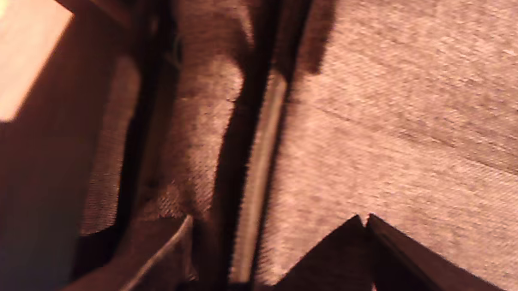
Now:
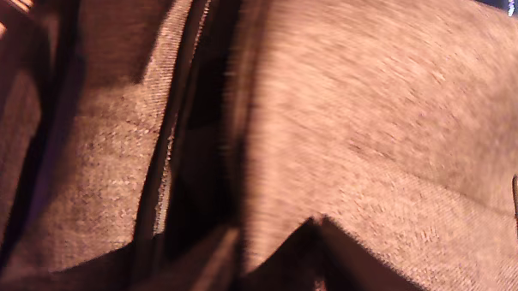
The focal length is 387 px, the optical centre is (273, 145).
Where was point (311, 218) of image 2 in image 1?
moved
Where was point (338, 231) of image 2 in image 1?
on the gripper
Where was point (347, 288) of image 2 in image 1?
on the gripper
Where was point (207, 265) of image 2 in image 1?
on the gripper
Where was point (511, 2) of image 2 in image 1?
out of view
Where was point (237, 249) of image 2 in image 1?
on the gripper
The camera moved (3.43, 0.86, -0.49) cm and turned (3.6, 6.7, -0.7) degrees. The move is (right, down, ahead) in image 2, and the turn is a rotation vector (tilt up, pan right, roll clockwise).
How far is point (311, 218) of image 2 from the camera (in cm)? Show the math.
In image 1: it moved, so can't triangulate
Depth by eye ≈ 12.0 cm
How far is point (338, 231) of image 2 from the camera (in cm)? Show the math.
In image 1: it moves with the camera, so can't triangulate
Depth by eye ≈ 11.5 cm
